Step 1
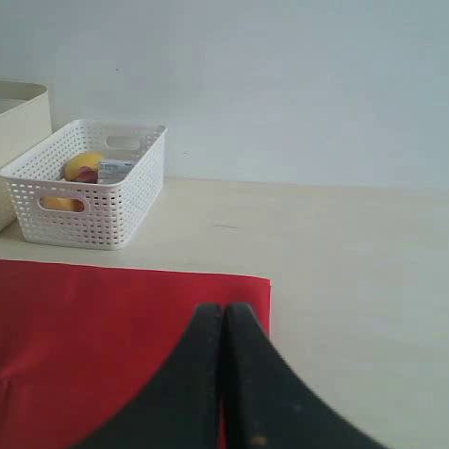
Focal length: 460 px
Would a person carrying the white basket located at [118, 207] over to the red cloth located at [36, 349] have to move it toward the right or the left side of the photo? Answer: Left
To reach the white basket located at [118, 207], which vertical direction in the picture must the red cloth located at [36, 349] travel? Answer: Up
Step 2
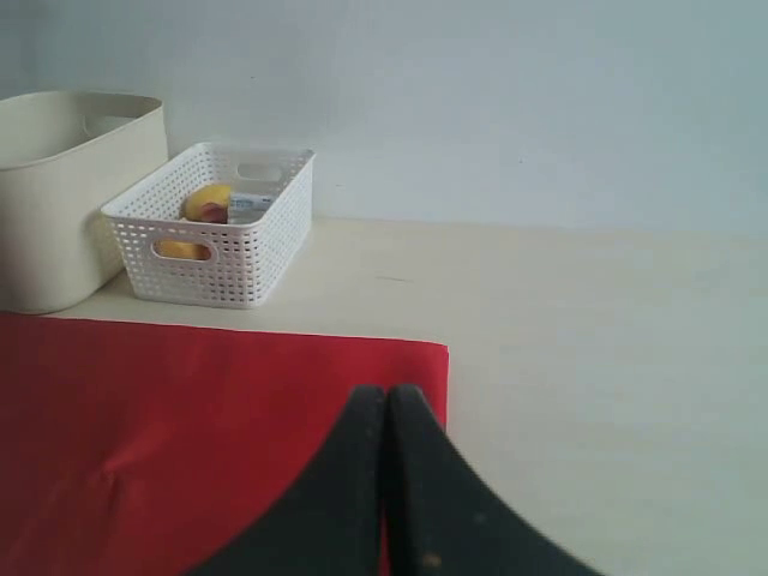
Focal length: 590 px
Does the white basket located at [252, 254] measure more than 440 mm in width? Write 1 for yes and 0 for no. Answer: 0
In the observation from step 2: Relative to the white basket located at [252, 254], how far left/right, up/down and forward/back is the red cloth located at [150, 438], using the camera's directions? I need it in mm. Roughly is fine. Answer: Left: 41 mm, down: 124 mm and back: 120 mm
